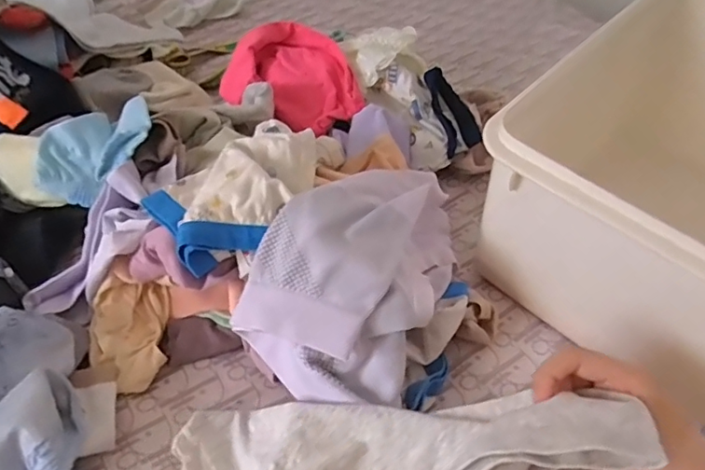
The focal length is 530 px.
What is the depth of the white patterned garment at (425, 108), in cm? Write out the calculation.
Edges: (375, 29), (471, 173)
True span: about 20.8 cm
Apparent span = sqrt((471 - 375)^2 + (173 - 29)^2) = 173 px
Distance from the camera = focal length * true span / apparent span = 530 * 20.8 / 173 = 63.7 cm
